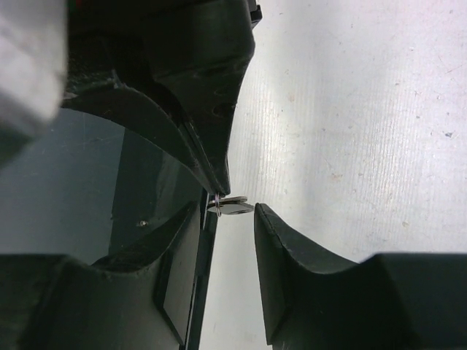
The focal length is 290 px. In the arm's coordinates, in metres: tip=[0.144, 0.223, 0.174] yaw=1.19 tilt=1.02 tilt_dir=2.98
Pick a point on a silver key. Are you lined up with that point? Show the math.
Silver key: pixel (232, 205)
Spot straight below the gripper: (283, 209)
Gap right in the image ≈ -0.005 m
Gap up in the image ≈ 0.002 m
Image right, in the arm's axes = (cos(yaw), sin(yaw)) = (cos(1.19), sin(1.19)) = (0.372, 0.928)
Image up, in the arm's axes = (-sin(yaw), cos(yaw)) = (-0.928, 0.372)
Move = gap right × image right + gap up × image up = -0.005 × (0.372, 0.928) + 0.002 × (-0.928, 0.372) = (-0.004, -0.004) m
Target = tip + move = (0.144, 0.223) + (-0.004, -0.004) = (0.140, 0.219) m
Distance to move = √((-0.004)² + (-0.004)²) = 0.006 m
Lined up (within 0.02 m)? 0.006 < 0.02, so yes
